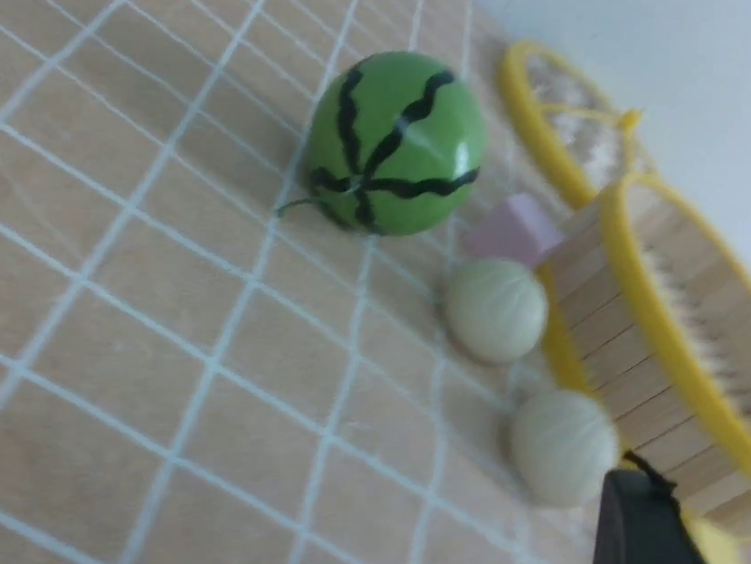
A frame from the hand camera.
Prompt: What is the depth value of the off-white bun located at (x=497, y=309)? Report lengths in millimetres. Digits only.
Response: 359

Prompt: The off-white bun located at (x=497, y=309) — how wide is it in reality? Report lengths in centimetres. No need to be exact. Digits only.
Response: 5

